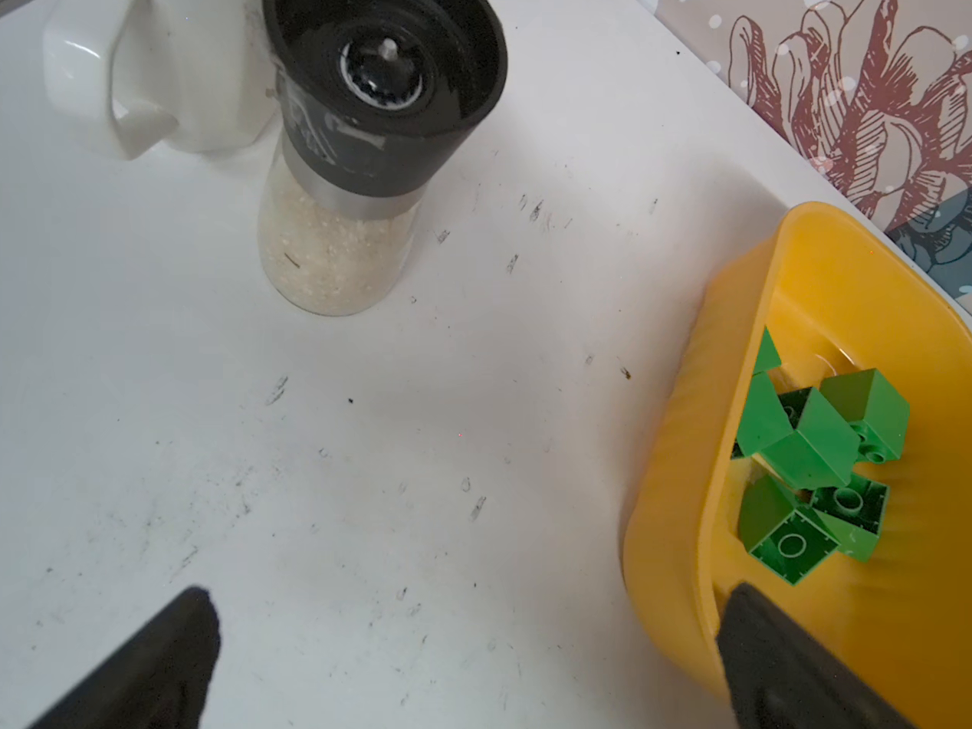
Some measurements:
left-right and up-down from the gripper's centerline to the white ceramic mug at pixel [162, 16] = left by 8.7 cm, up by 9.2 cm
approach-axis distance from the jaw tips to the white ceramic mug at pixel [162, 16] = 11.2 cm
